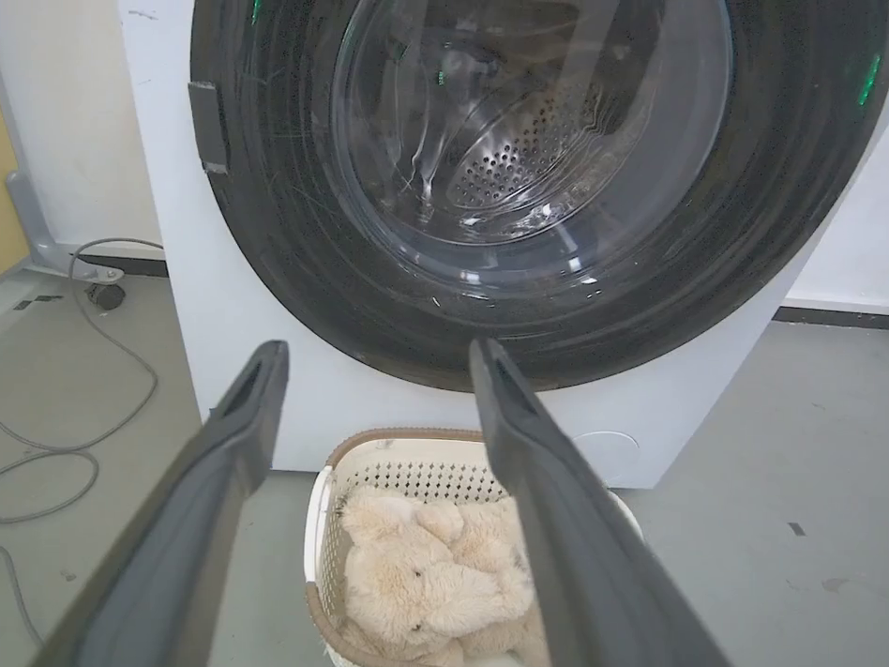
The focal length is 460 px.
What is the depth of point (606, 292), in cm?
43.3
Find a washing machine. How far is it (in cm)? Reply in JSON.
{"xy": [540, 174], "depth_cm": 44.7}
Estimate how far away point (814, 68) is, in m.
0.30
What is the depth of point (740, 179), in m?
0.36
